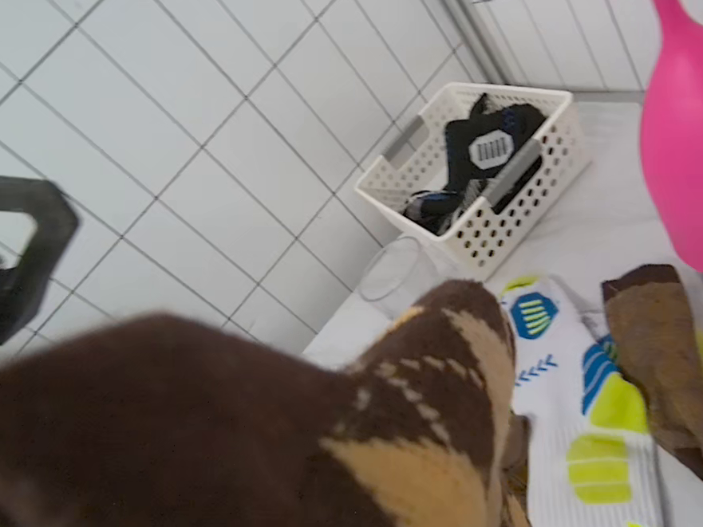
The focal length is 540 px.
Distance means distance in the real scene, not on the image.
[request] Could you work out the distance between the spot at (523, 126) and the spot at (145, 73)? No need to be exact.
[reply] 0.45 m
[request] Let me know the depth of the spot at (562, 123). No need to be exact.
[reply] 0.56 m
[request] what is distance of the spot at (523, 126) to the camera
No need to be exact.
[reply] 0.62 m
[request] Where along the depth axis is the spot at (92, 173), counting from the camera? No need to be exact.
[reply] 0.70 m
